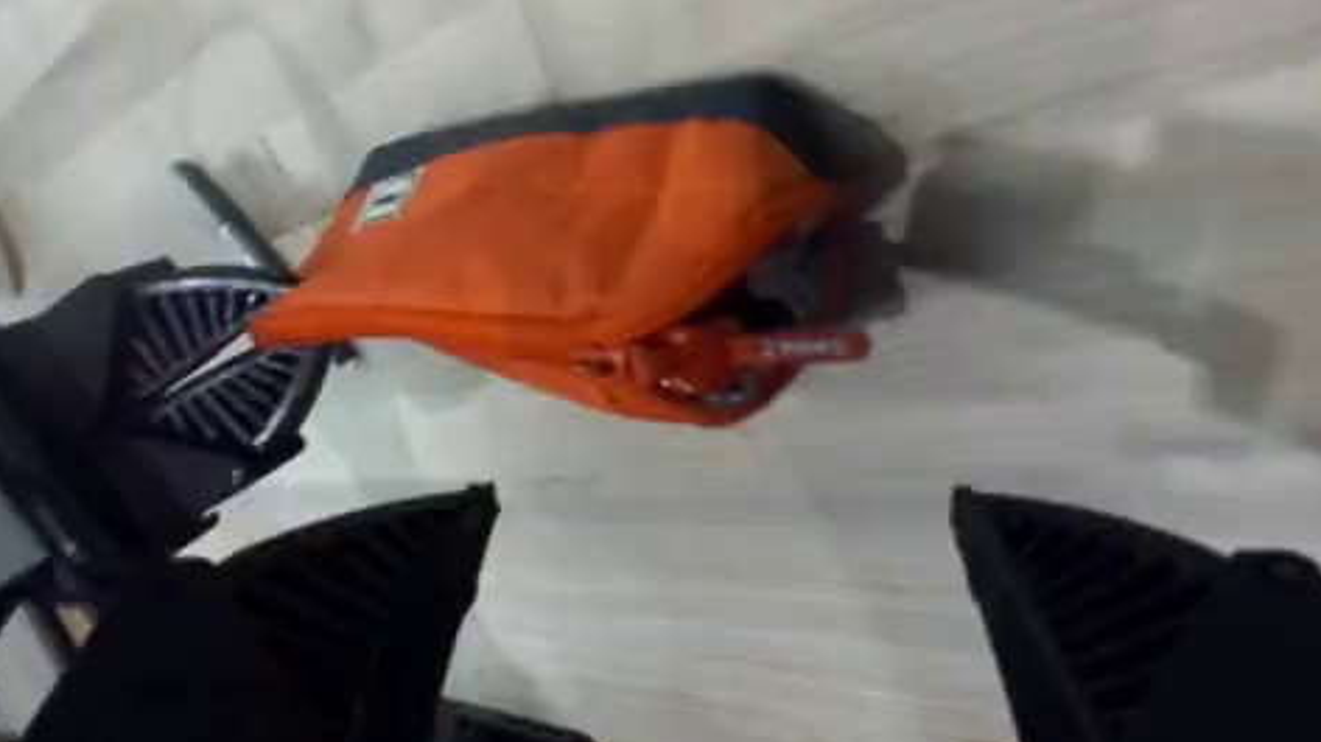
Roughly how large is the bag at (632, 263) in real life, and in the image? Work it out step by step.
Actual size ≈ 19.8 cm
Edge pixels: (267, 312), (866, 232)
Apparent size = sqrt((866 - 267)^2 + (312 - 232)^2) = 604 px
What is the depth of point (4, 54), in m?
0.63
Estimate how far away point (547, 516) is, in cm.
47.4
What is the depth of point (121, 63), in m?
0.54
